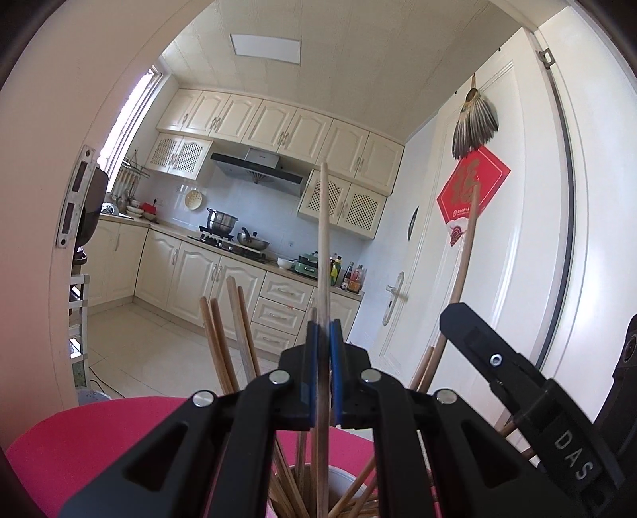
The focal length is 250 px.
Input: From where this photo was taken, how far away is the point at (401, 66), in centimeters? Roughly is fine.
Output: 118 cm
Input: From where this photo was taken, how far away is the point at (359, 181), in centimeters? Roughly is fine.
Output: 219 cm
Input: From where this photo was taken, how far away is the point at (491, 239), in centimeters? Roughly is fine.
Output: 54 cm
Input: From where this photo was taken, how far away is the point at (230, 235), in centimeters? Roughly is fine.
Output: 230 cm
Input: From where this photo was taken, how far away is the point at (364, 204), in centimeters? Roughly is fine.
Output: 227 cm
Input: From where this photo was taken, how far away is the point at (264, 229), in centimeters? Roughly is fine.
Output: 243 cm
